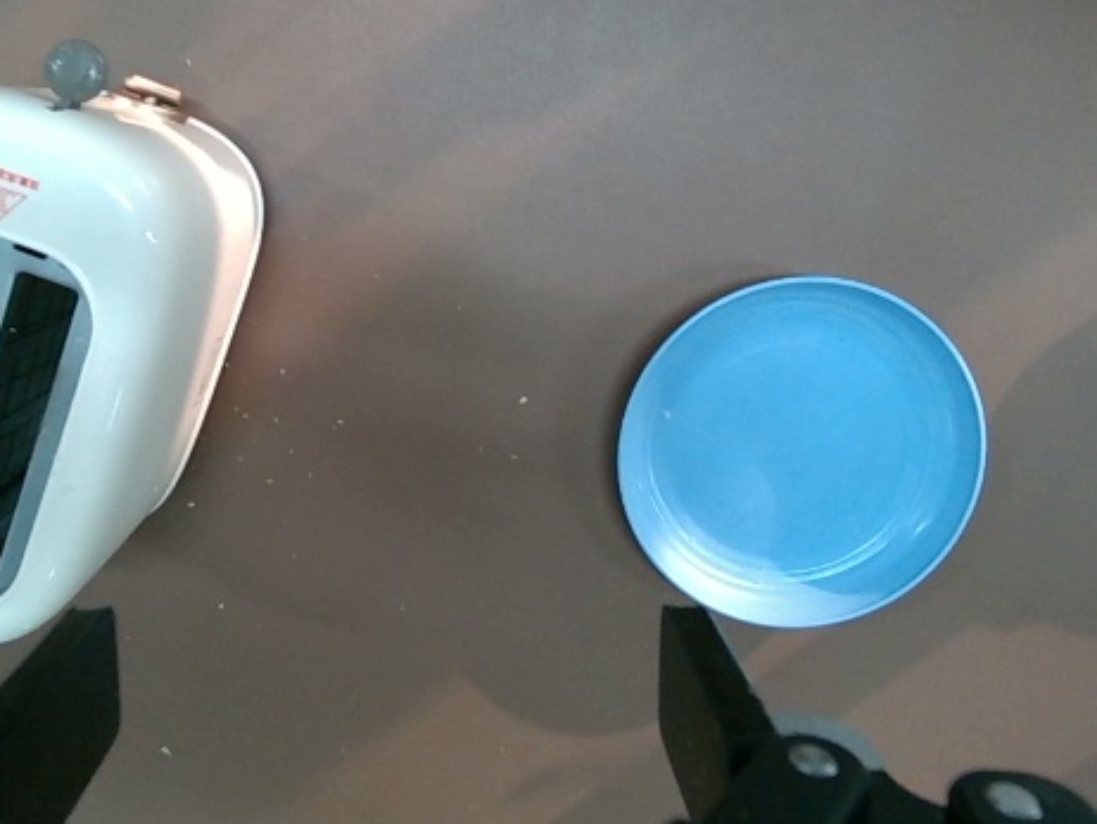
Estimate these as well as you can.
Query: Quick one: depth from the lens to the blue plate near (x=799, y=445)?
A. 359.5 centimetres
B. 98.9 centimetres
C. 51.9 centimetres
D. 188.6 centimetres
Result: C. 51.9 centimetres
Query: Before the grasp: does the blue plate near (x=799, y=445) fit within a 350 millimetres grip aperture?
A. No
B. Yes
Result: B. Yes
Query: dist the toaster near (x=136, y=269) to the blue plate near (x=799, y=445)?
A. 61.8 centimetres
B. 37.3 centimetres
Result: B. 37.3 centimetres
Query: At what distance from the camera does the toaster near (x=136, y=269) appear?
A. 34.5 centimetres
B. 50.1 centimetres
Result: A. 34.5 centimetres
